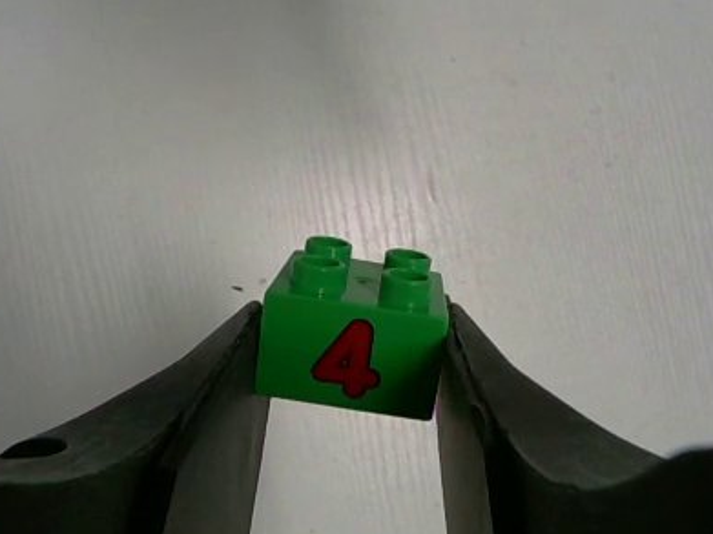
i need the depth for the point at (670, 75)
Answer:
323 mm
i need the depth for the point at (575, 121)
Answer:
311 mm
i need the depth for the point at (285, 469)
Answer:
275 mm
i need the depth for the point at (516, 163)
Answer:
304 mm
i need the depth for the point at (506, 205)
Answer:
301 mm
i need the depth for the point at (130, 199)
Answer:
272 mm
